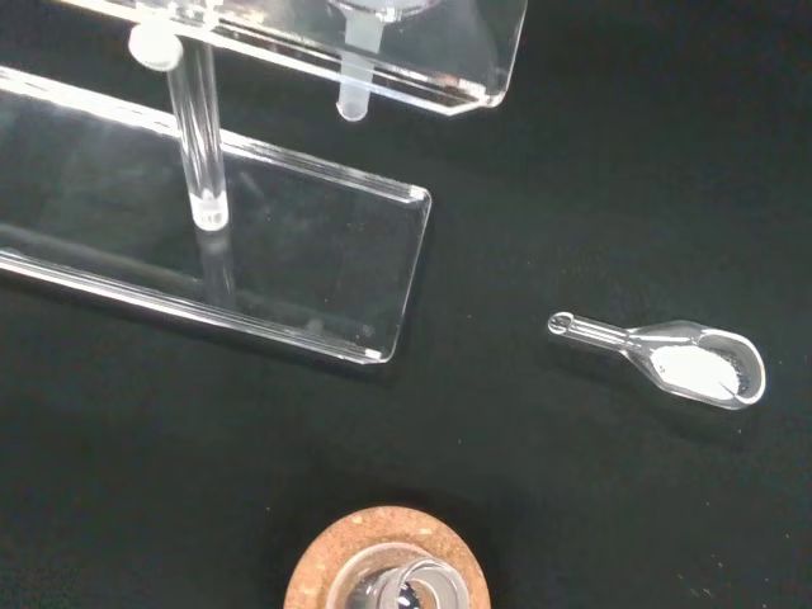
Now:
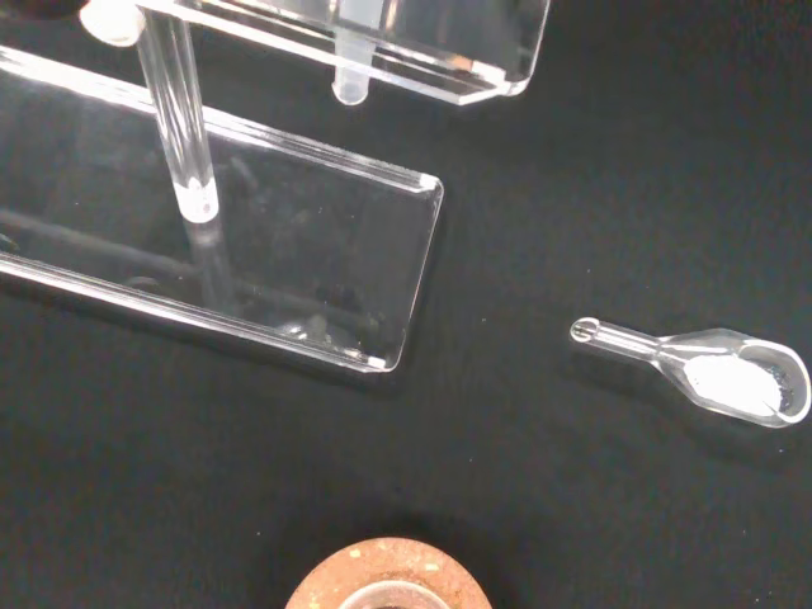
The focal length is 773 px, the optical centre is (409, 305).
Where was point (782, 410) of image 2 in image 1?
[739, 393]
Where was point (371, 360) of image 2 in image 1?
[367, 352]
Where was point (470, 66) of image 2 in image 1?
[457, 83]
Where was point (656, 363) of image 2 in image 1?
[625, 352]
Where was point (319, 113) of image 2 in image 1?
[318, 132]
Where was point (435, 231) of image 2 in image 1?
[424, 237]
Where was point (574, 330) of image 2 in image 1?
[551, 324]
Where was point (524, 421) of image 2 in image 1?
[507, 406]
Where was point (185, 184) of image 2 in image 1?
[200, 195]
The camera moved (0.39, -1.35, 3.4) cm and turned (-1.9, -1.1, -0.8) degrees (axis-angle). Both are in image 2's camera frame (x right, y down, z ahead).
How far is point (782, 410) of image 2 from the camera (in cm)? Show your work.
In image 1: (739, 393)
Lens distortion: small
Corrected for the turn = (739, 393) rotated by (1.9, 1.1, 0.8) degrees = (754, 372)
Parallax in y = 372 - 410 = -38 px
Pixels from centre = 372 - 305 = 67 px
Depth = (focal length * move down - pixels from centre * move ahead) / parallax = (773 * (-1.35) - 67 * 3.4) / (-38) = (-1043.55 - 227.8) / (-38) = -1271.35 / (-38) = 33.5 cm
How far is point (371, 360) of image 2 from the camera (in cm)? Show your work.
In image 1: (367, 352)
Lens distortion: small
Corrected for the turn = (367, 352) rotated by (1.9, 1.1, 0.8) degrees = (381, 326)
Parallax in y = 326 - 360 = -34 px
Pixels from centre = 326 - 305 = 21 px
Depth = (focal length * move down - pixels from centre * move ahead) / parallax = (773 * (-1.35) - 21 * 3.4) / (-34) = (-1043.55 - 71.4) / (-34) = -1114.95 / (-34) = 32.8 cm
